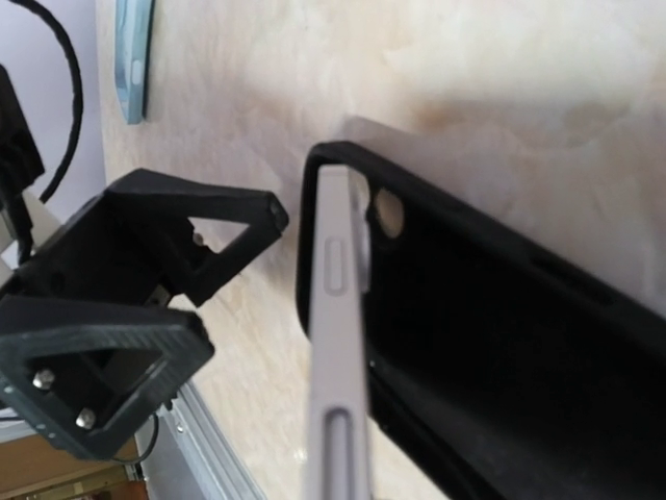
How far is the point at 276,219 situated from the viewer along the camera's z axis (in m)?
0.20

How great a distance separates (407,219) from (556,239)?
4.8 cm

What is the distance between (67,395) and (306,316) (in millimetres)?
89

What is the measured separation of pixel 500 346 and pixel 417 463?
0.05 m

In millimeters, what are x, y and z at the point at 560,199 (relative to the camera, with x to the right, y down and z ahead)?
(49, -11, 106)

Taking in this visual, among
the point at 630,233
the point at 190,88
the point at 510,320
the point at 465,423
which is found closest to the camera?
the point at 630,233

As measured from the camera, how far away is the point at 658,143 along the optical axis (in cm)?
8.5

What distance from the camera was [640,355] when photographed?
8.9 centimetres

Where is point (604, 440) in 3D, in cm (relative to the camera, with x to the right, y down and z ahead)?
(5.7, 3.9, 9.9)

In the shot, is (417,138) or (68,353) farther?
(68,353)

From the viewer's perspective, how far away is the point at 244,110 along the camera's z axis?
234 mm

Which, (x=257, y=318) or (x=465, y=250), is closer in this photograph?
(x=465, y=250)

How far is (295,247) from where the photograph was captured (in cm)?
21.5

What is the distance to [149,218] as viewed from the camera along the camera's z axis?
0.711 feet

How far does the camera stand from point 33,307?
0.16 metres

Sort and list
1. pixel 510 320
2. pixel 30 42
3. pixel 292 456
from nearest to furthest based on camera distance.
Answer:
1. pixel 510 320
2. pixel 292 456
3. pixel 30 42

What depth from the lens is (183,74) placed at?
0.985ft

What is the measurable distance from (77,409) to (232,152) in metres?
0.14

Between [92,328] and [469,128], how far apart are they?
0.12 metres

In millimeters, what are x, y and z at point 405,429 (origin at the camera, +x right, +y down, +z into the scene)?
(24, 56, 160)

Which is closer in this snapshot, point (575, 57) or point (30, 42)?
point (575, 57)

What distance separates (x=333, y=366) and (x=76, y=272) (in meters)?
0.16

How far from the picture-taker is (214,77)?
0.849ft
